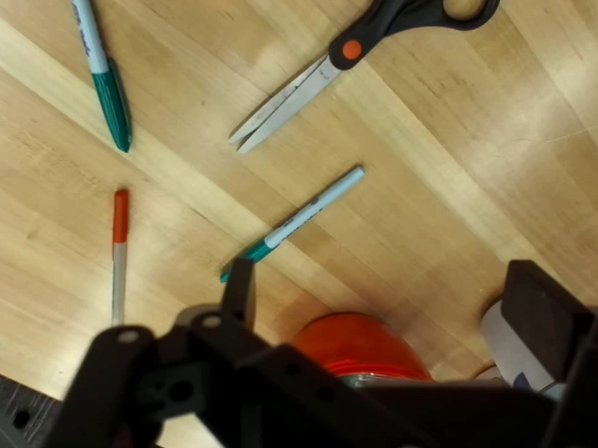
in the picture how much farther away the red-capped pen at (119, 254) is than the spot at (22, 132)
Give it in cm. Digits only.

4.7

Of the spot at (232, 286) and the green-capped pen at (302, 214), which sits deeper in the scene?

green-capped pen at (302, 214)

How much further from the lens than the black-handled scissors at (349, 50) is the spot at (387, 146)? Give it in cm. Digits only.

4.6

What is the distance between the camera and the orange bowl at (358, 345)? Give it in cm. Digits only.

35.1

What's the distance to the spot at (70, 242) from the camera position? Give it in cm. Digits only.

34.7

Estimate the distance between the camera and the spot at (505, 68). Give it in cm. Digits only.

29.6

